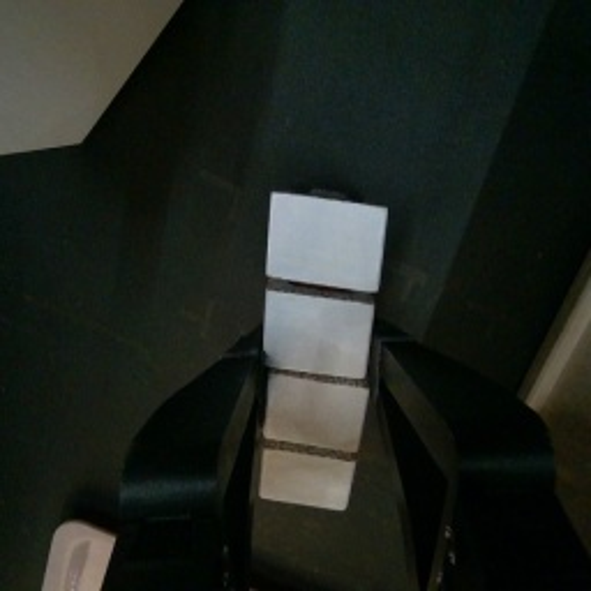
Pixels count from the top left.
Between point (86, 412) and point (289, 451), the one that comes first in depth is point (289, 451).
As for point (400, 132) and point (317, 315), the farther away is point (400, 132).
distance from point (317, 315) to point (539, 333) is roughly 11 cm
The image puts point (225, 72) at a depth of 14 cm.
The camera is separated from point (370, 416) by 18 cm.
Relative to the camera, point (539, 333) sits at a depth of 16 cm.
